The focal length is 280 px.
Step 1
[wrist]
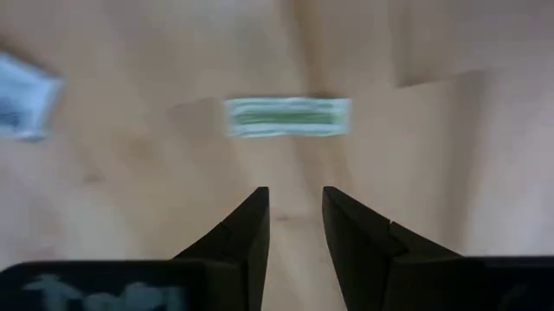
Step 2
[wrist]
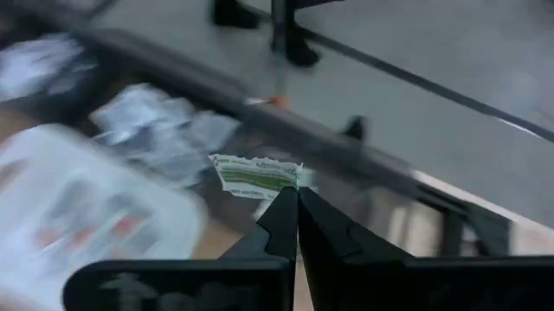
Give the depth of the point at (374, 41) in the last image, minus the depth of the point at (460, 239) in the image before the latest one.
1203 mm

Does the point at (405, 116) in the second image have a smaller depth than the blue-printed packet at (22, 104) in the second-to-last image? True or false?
false

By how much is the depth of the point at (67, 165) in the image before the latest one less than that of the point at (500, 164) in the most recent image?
1028 mm

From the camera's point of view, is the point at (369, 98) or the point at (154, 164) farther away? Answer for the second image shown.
the point at (369, 98)

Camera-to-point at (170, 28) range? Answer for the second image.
1300 mm

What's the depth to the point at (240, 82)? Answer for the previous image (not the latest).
143 mm

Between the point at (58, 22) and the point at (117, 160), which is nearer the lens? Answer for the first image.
the point at (58, 22)

